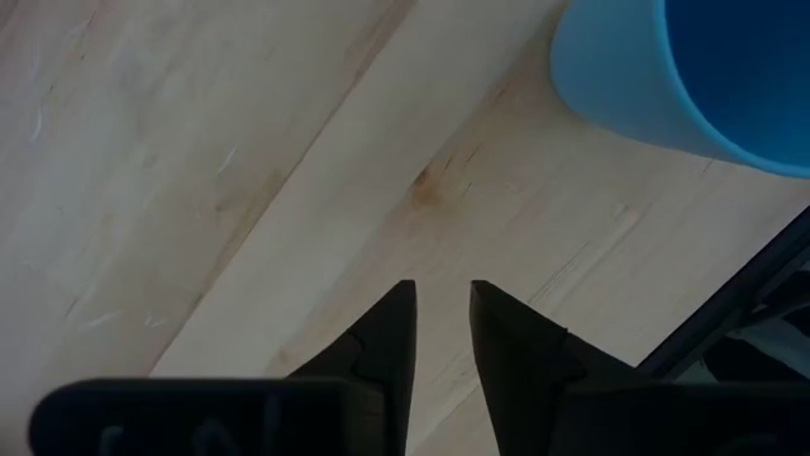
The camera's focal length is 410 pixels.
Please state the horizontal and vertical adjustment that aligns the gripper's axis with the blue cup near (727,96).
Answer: Right: 9.9 cm, then up: 5.1 cm.
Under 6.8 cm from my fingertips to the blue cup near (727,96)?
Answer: Nope.
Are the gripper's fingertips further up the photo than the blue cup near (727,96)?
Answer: Nope.
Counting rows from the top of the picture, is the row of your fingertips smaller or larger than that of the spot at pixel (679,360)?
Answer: Smaller.
